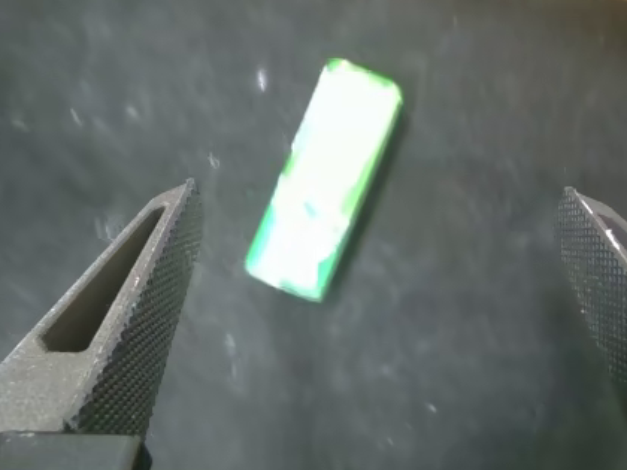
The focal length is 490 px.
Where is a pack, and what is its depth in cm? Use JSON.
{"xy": [321, 178], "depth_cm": 17.3}
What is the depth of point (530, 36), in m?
0.19
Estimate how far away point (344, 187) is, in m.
0.17
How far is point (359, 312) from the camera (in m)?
0.19
